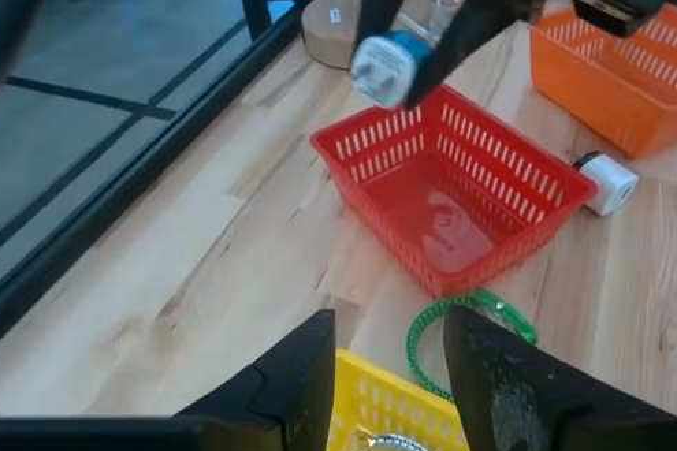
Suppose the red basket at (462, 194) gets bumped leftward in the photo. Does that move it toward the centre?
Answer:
yes
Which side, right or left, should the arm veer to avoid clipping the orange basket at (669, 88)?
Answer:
left
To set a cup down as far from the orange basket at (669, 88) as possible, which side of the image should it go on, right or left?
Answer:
left
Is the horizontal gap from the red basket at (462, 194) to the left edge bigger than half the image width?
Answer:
yes
